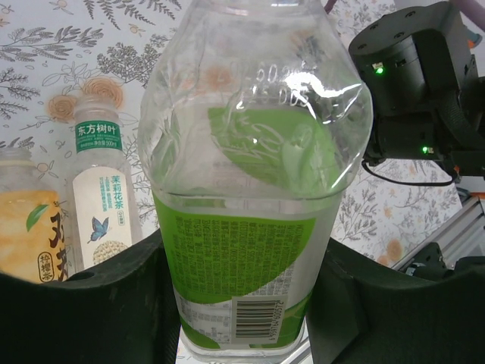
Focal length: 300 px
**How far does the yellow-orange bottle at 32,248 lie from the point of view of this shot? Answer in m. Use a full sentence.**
The camera sees the yellow-orange bottle at 32,248 at a depth of 0.229 m.

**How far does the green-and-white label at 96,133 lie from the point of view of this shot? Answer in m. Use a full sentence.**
The camera sees the green-and-white label at 96,133 at a depth of 0.274 m.

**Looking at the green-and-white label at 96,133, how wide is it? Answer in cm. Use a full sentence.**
The width of the green-and-white label at 96,133 is 2.5 cm.

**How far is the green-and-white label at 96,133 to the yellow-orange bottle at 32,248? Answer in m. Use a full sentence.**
The real-world distance between the green-and-white label at 96,133 and the yellow-orange bottle at 32,248 is approximately 0.111 m.

